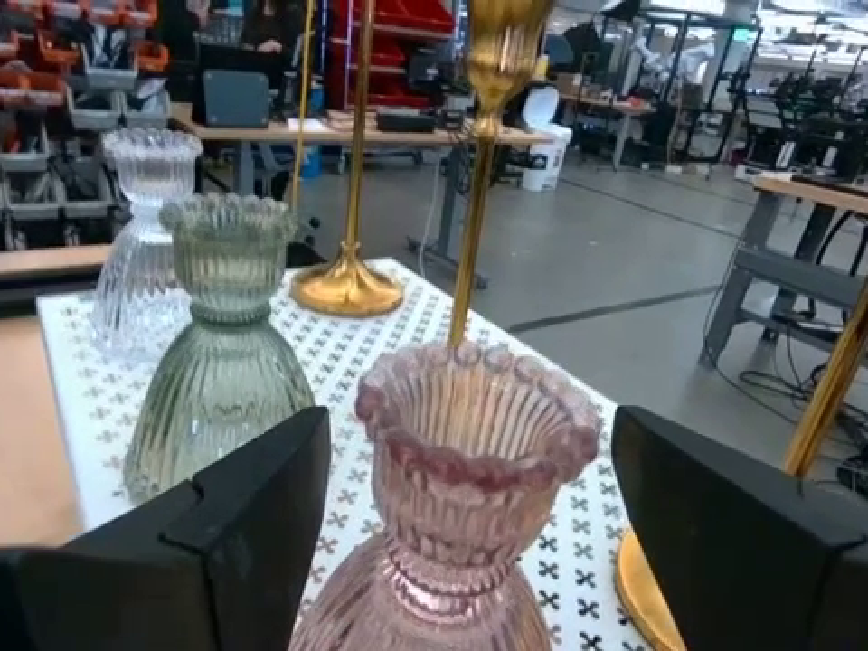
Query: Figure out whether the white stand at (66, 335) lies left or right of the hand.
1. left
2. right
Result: 1. left
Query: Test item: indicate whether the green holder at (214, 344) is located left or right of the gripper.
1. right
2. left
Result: 2. left
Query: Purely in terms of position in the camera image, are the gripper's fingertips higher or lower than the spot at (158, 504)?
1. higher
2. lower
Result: 1. higher
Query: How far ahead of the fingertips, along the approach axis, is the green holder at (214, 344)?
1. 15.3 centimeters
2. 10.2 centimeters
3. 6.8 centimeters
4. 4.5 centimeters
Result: 3. 6.8 centimeters
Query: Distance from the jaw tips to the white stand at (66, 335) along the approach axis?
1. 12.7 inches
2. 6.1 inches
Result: 2. 6.1 inches
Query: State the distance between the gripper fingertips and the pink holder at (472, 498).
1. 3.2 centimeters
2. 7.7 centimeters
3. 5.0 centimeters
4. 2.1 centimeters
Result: 4. 2.1 centimeters
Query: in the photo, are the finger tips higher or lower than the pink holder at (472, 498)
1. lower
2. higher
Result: 2. higher
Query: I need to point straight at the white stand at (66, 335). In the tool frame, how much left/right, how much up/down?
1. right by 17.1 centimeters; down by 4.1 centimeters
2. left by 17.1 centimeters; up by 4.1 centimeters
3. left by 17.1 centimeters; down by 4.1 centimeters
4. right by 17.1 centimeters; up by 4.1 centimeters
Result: 3. left by 17.1 centimeters; down by 4.1 centimeters
